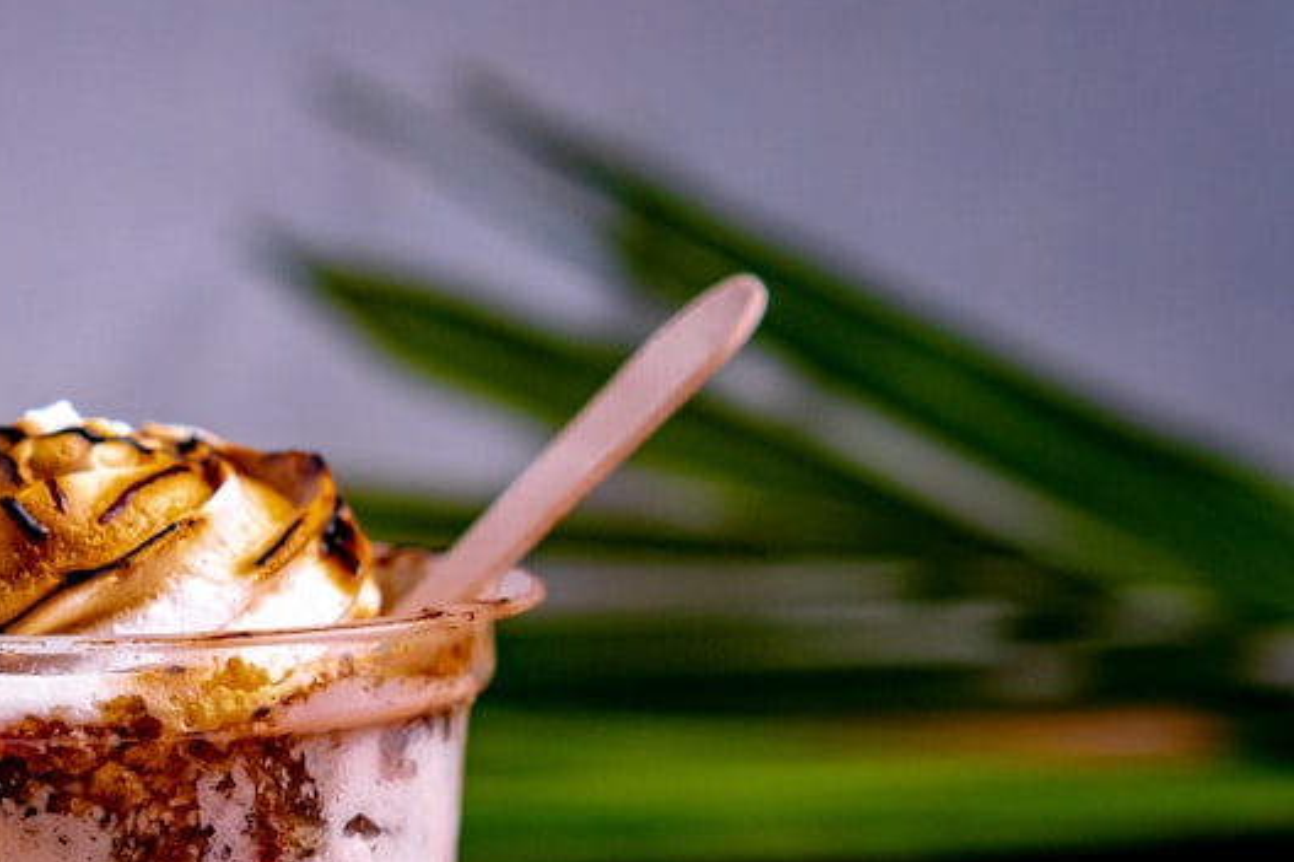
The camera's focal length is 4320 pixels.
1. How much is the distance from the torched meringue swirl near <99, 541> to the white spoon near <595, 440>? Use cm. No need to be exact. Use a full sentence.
A string stretched from the torched meringue swirl near <99, 541> to the white spoon near <595, 440> would measure 5 cm.
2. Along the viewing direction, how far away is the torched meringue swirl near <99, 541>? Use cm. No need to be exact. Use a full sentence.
From the viewpoint of this photo, the torched meringue swirl near <99, 541> is 39 cm away.
